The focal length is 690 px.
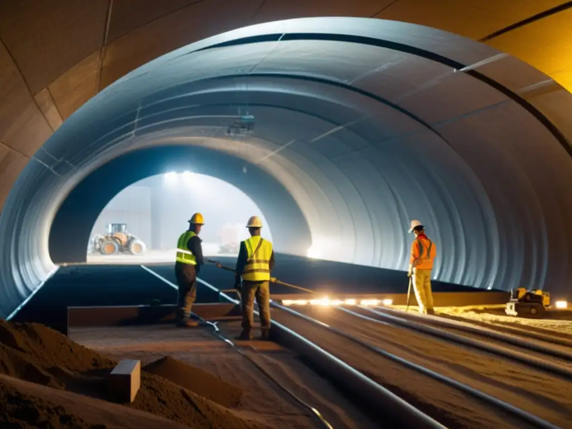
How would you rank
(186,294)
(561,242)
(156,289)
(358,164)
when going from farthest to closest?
(358,164)
(156,289)
(561,242)
(186,294)

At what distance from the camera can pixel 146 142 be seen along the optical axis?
23.8 m

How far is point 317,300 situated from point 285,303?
67 cm

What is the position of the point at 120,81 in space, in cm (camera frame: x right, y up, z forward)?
(-221, 178, 926)

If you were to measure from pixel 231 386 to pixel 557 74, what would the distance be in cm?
655

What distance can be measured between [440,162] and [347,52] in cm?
527

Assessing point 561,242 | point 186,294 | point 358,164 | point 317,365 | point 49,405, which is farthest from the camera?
point 358,164

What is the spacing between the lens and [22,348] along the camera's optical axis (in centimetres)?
568

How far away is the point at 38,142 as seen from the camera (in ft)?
27.7

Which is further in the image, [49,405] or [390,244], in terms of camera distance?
[390,244]

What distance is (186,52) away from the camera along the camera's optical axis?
903 centimetres

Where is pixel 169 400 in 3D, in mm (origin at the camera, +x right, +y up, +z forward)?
(-884, -1414, 5246)

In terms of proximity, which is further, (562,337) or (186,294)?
(186,294)

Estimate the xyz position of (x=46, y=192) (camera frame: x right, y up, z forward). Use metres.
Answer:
(-5.68, 0.52, 16.41)

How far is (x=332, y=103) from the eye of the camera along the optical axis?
56.2ft

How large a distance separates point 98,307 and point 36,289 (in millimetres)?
5530

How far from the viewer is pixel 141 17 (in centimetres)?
700

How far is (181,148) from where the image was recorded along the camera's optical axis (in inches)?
1065

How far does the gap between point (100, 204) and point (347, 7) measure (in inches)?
694

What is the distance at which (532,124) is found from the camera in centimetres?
1257

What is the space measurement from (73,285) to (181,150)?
431 inches

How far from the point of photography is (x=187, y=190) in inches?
2026

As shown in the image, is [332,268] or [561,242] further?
[332,268]
